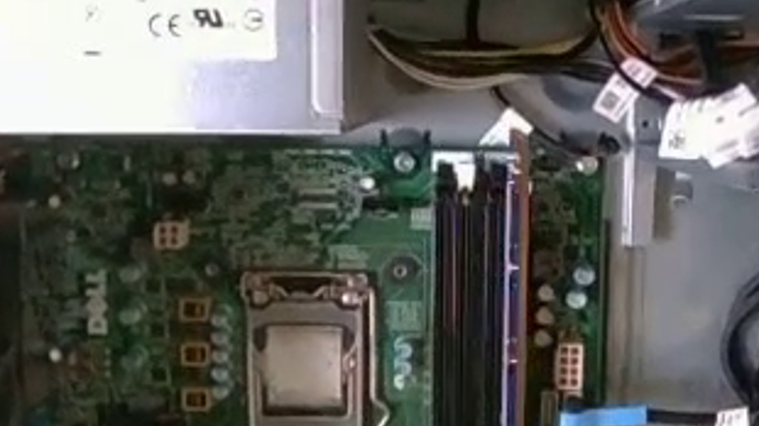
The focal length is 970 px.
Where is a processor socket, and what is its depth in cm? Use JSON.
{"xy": [307, 317], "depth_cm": 38.5}
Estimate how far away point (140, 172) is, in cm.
38.1
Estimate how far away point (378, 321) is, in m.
0.390
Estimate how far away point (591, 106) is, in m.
0.393
